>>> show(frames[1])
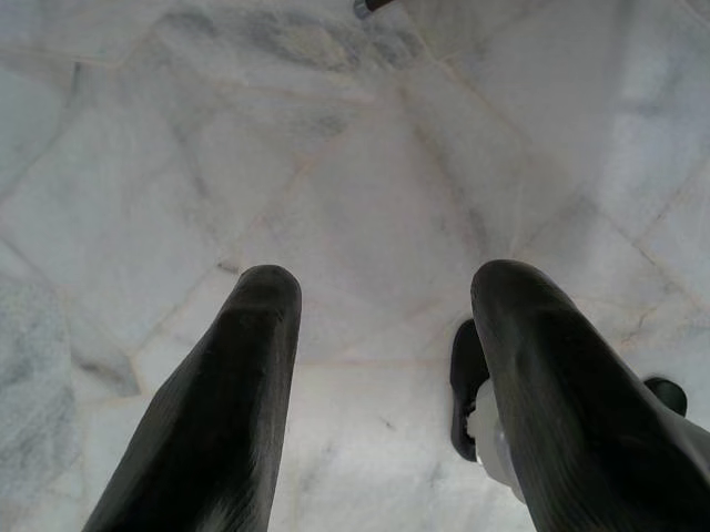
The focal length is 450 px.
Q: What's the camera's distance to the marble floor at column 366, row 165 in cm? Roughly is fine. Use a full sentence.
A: The marble floor at column 366, row 165 appears at a camera distance of 66 cm.
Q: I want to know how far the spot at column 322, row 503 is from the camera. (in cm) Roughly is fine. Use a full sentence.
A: Looking through the camera, the spot at column 322, row 503 is about 66 cm away.
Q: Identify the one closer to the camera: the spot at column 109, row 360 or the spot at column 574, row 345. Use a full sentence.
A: Between the spot at column 109, row 360 and the spot at column 574, row 345, the lens is nearest to the spot at column 574, row 345.
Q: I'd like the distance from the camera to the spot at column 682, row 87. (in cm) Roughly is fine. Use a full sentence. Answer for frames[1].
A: Seen from the camera, the spot at column 682, row 87 lies at a depth of 64 cm.
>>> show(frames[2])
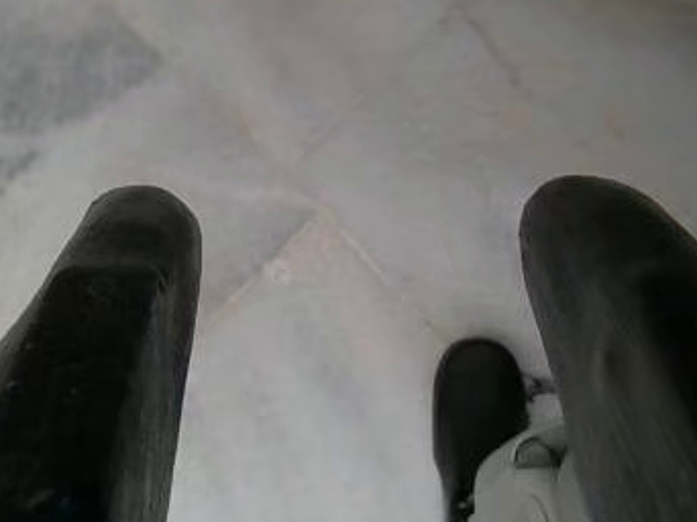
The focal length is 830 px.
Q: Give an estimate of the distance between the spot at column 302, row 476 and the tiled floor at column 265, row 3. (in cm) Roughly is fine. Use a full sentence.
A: As the crow flies, the spot at column 302, row 476 to the tiled floor at column 265, row 3 is 38 cm.
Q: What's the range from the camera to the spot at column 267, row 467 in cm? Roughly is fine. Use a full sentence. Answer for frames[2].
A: Seen from the camera, the spot at column 267, row 467 lies at a depth of 68 cm.
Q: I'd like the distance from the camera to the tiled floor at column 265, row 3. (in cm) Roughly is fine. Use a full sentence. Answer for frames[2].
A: The tiled floor at column 265, row 3 is at a depth of 67 cm.
